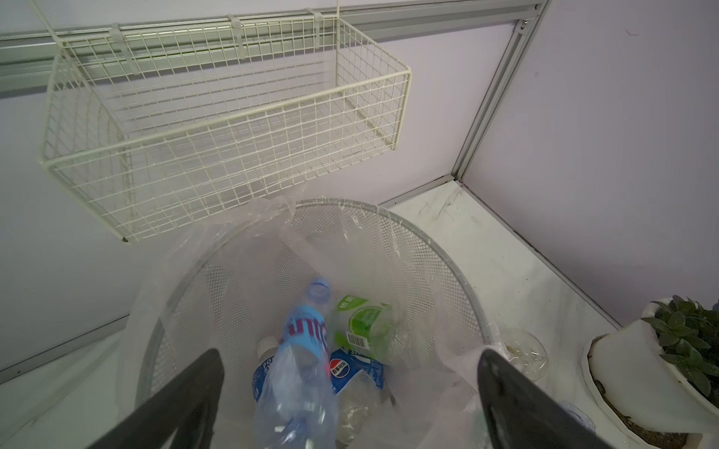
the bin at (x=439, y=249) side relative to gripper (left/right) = right
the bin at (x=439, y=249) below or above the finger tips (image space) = above
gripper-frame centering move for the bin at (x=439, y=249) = right: 9 cm; down: 5 cm
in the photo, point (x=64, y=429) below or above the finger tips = below
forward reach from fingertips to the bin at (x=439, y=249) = 15 cm
